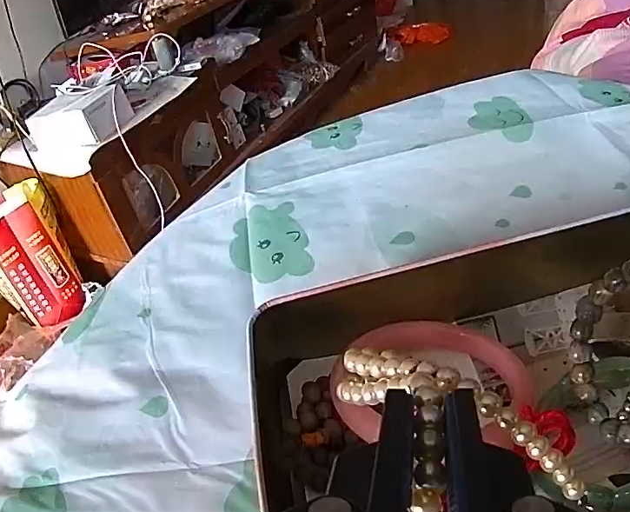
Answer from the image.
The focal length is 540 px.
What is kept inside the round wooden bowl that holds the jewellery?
The jewellery is in a rectangular metal tin rather than a round wooden bowl.

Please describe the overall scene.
A black gripper reaches over an open container of beaded jewellery and a pink bangle, which rests on a pale cloth printed with green smiling shapes. Behind it, a wooden cabinet is cluttered with a white box, cables and plastic bags. A red carton stands to the left, and sunlight falls across the room.

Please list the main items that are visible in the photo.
Beaded strands, bangle, tin, patterned cloth, wooden cabinet, white box, cables, red carton, plastic bags

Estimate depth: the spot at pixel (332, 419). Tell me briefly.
It's 7.3 inches away.

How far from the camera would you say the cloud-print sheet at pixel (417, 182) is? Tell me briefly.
Its depth is about 12.4 inches.

